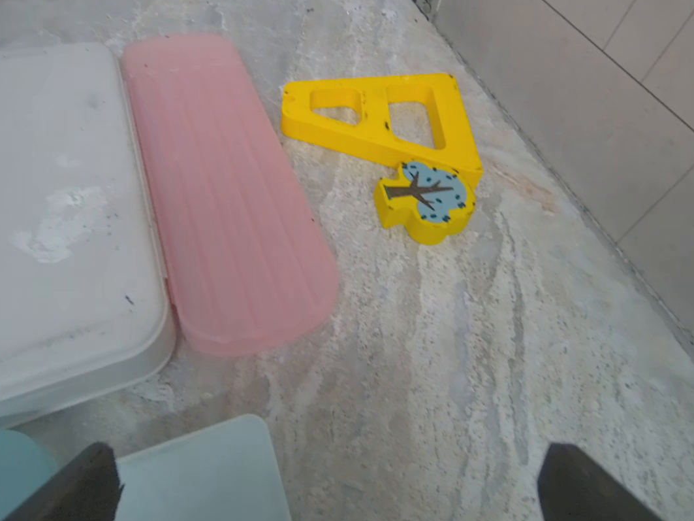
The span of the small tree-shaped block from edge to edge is 5cm.
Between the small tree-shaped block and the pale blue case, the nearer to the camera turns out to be the pale blue case.
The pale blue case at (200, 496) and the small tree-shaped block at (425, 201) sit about 17cm from each other.
